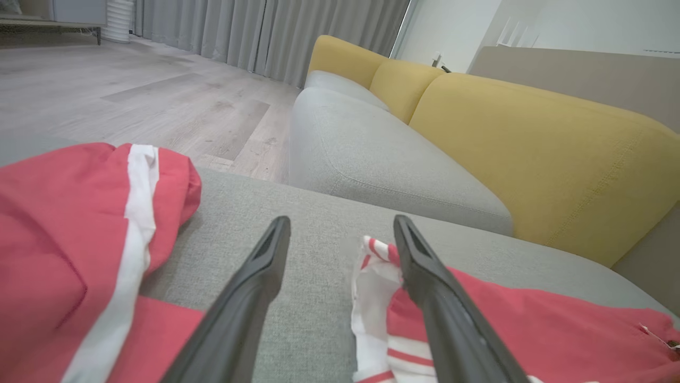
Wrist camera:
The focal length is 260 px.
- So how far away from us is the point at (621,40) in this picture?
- 41.5 inches
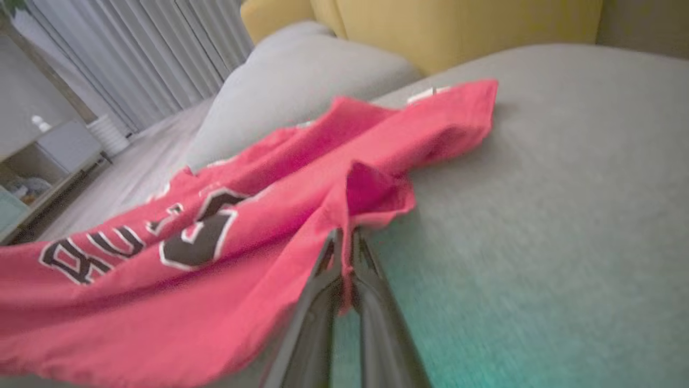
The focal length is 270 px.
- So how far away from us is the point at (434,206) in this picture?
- 6.5 inches
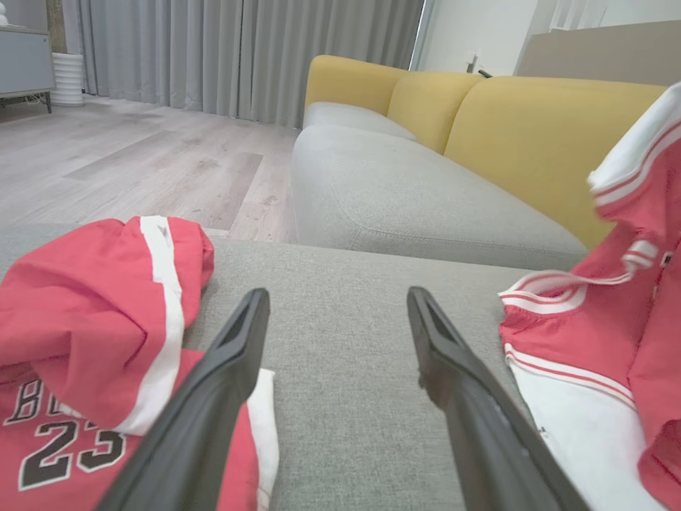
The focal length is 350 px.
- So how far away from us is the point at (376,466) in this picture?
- 6.6 inches
